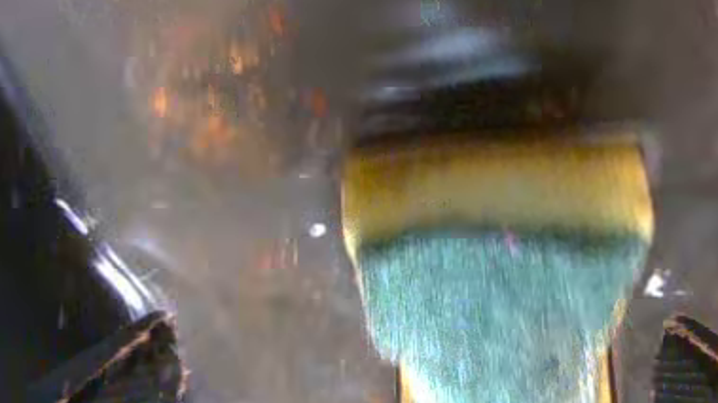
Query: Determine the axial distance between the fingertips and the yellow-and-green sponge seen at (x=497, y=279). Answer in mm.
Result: 12 mm or so.
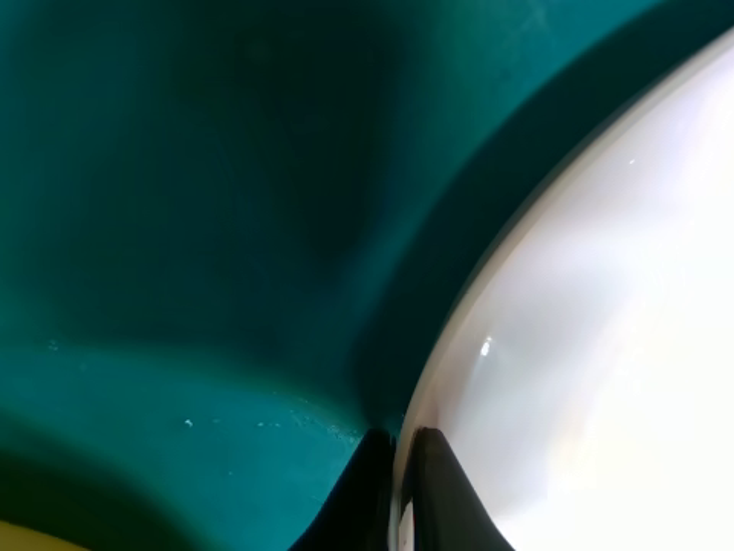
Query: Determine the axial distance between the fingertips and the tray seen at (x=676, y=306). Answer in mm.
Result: 12 mm or so.
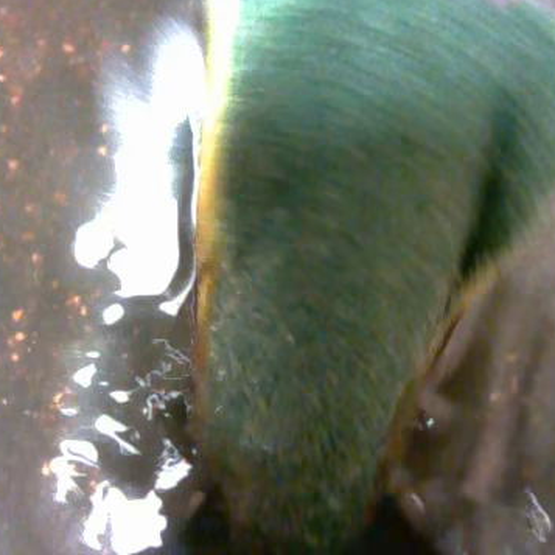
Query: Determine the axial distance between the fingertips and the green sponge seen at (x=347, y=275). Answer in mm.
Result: 5 mm or so.
